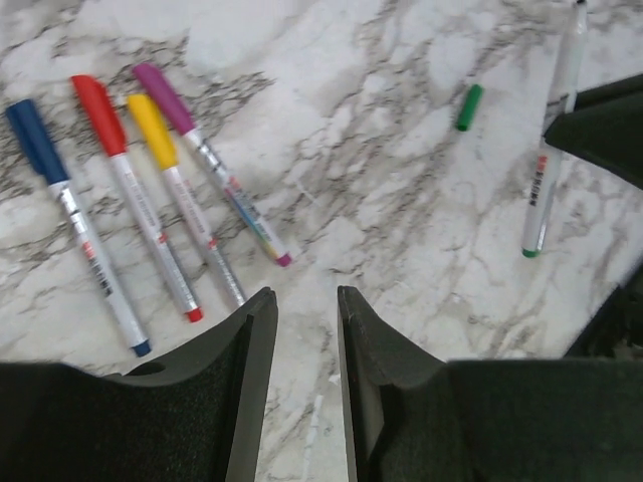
Query: If the blue cap seen at (x=23, y=115) were shoved to the right across the picture, would it head toward the edge or the middle?
Result: the middle
Query: If only the left half of the picture were kept, would the blue cap seen at (x=23, y=115) be cropped out?
Result: no
